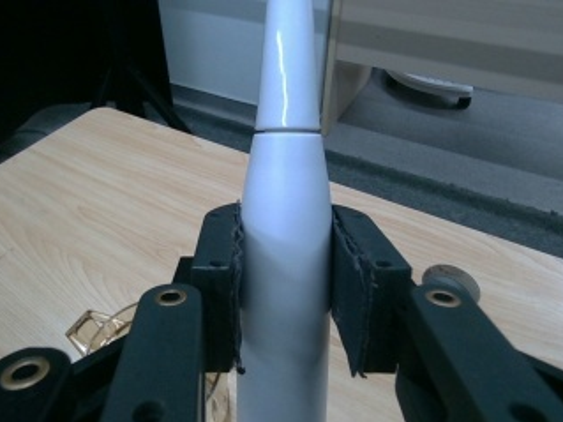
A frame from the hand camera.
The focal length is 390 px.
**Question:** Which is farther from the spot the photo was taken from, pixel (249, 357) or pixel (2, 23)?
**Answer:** Pixel (2, 23).

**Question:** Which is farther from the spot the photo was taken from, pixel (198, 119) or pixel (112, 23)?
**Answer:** Pixel (198, 119).

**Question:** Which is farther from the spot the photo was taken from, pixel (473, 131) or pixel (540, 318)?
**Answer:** Pixel (473, 131).

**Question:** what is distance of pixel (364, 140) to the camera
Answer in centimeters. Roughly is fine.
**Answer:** 160cm.

